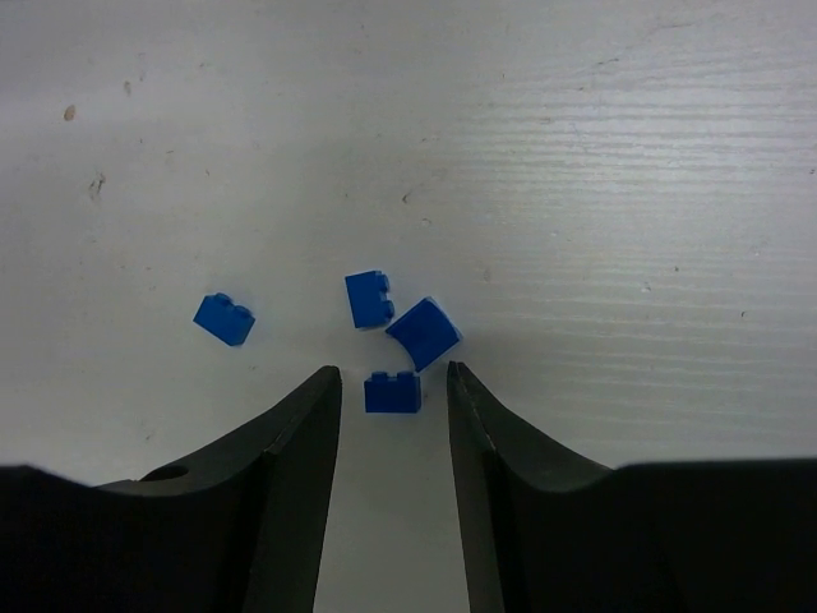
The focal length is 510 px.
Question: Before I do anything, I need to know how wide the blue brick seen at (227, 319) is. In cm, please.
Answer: Best guess: 1.2cm.

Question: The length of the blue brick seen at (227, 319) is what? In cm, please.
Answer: Roughly 1.8cm at its longest.

